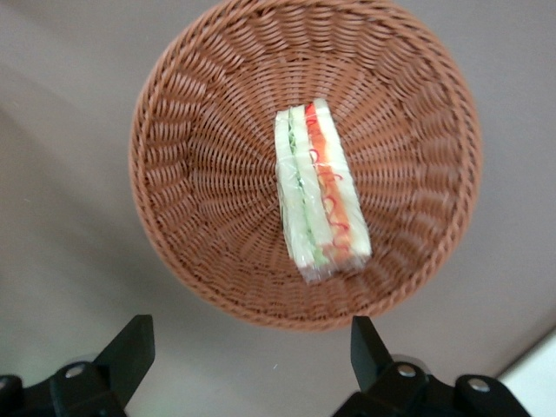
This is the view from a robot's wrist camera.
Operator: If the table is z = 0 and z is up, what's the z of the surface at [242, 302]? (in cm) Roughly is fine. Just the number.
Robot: 5
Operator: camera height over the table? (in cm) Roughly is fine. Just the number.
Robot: 33
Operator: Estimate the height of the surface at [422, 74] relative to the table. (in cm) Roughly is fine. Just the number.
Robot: 4
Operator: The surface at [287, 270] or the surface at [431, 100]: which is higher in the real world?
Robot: surface at [431, 100]
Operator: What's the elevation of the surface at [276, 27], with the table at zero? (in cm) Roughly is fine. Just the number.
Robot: 3
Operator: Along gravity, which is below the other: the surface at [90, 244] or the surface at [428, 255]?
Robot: surface at [90, 244]
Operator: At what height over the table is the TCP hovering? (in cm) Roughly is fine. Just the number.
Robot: 19
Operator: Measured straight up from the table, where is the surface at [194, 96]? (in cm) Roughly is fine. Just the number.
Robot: 2
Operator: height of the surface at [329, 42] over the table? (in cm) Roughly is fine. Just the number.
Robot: 2
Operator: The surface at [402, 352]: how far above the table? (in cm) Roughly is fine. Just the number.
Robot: 0
